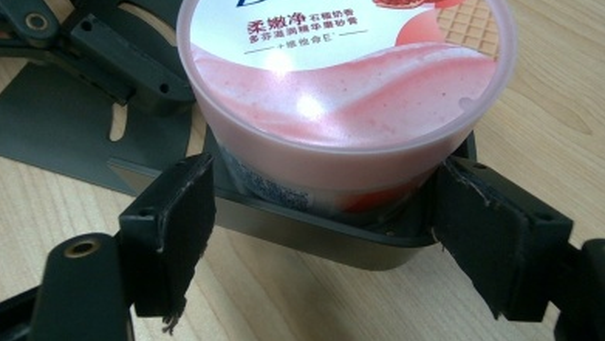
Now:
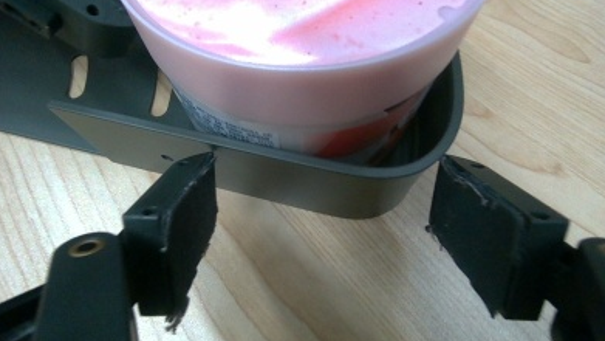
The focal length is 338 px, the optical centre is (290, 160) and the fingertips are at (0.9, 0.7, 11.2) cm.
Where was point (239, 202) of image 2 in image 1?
[266, 249]
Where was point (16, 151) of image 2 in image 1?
[61, 189]
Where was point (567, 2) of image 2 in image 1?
[571, 74]
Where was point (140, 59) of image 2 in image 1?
[182, 115]
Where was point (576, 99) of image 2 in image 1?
[578, 169]
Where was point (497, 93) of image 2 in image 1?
[506, 159]
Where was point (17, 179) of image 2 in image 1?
[62, 216]
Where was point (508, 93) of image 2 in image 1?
[516, 159]
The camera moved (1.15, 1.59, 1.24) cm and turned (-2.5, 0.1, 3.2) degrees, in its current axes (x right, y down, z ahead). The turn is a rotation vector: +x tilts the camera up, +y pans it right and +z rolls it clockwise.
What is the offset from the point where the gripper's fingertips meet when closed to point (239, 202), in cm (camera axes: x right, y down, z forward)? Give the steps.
Match in image 1: (266, 249)
Lens distortion: small
Without the rotation = (266, 249) rotated by (2.5, -0.1, -3.2) degrees = (270, 235)
Shift in y = 235 - 202 = 33 px
Pixels from centre = 235 - 160 = 75 px
Depth = (focal length * move down - pixels from centre * move ahead) / shift = (338 * 1.59 - 75 * 1.24) / 33 = (537.42 - 93) / 33 = 444.42 / 33 = 13.5 cm
Right of the camera = (x - centre x) * depth / focal length = (239 - 290) * 13.5 / 338 = -2.0 cm
Down from the camera = (y - centre y) * depth / focal length = (202 - 160) * 13.5 / 338 = 1.7 cm
Offset = (right, down, depth) - fingertips = (-2.0, 1.7, 13.5) - (0.9, 0.7, 11.2) = (-2.9, 1.0, 2.3) cm
Would closing now pinch that exact spot? no
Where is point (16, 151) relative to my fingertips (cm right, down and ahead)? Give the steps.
Match in image 1: (61, 189)
Lens distortion: small
Without the rotation = (61, 189) rotated by (2.5, -0.1, -3.2) degrees = (63, 187)
Shift in x = 63 - 16 = 47 px
Pixels from centre = 63 - 290 = -227 px
Depth = (focal length * move right - pixels from centre * move ahead) / shift = (338 * 1.15 - (-227) * 1.24) / 47 = (388.7 - (-281.48)) / 47 = 670.18 / 47 = 14.3 cm
Right of the camera = (x - centre x) * depth / focal length = (16 - 290) * 14.3 / 338 = -11.6 cm
Down from the camera = (y - centre y) * depth / focal length = (151 - 160) * 14.3 / 338 = -0.4 cm
Offset = (right, down, depth) - fingertips = (-11.6, -0.4, 14.3) - (0.9, 0.7, 11.2) = (-12.5, -1.1, 3.1) cm
Would closing now pinch that exact spot? no
